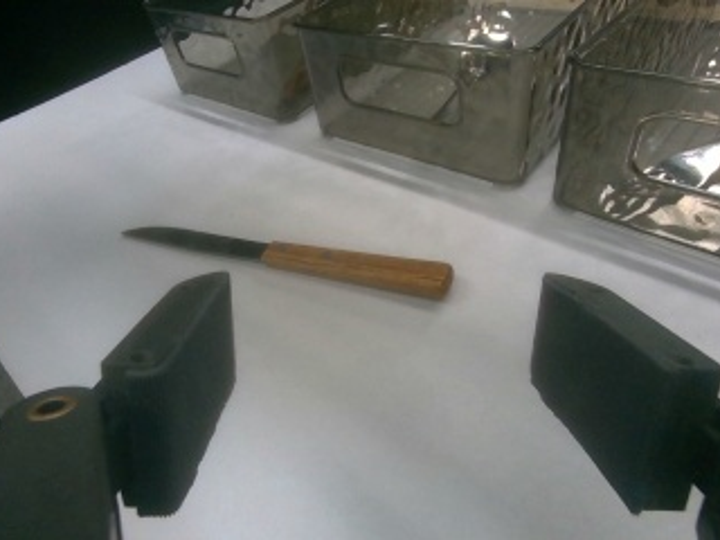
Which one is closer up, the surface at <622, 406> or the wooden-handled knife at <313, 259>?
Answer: the surface at <622, 406>
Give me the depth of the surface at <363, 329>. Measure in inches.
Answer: 9 in
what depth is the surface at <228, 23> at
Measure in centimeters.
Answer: 33 cm
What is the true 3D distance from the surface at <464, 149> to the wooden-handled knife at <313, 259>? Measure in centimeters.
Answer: 11 cm
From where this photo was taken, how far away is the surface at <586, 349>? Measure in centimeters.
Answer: 9 cm
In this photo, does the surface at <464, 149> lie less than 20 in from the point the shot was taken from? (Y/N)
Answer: Y
